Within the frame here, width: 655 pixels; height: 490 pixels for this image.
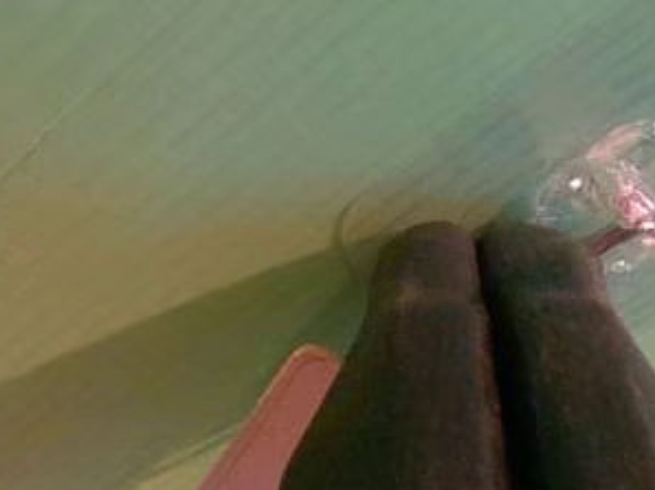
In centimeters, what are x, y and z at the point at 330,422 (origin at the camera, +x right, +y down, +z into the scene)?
(0.0, 1.3, 6.8)

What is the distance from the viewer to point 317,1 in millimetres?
80

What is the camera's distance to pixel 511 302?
76 millimetres

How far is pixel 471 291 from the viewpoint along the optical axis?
0.078 metres

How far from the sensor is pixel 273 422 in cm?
10.8

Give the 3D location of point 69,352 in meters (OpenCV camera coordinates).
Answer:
(-0.028, 0.012, 0.103)

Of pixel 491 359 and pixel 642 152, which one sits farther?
pixel 642 152

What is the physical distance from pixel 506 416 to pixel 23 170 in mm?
49

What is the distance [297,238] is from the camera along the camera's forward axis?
98 millimetres

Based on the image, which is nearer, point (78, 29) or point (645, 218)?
point (78, 29)

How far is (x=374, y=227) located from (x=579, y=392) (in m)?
0.038

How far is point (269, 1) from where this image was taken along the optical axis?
7.9 cm

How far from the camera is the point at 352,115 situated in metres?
0.089

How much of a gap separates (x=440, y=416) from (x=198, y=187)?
39mm

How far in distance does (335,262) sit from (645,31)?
0.135 ft

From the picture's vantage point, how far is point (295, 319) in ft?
0.343

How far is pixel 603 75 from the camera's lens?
0.090 metres

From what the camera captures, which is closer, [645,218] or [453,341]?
[453,341]

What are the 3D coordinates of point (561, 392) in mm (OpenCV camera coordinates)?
(17, 11, 66)

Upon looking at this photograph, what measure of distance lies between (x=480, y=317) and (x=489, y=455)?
16 millimetres
